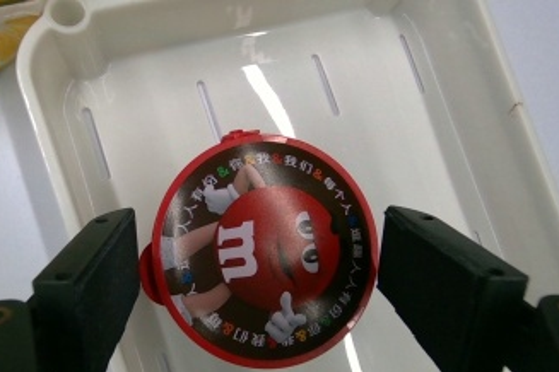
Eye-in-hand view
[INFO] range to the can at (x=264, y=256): 9.2 cm
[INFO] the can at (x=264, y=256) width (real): 5.5 cm
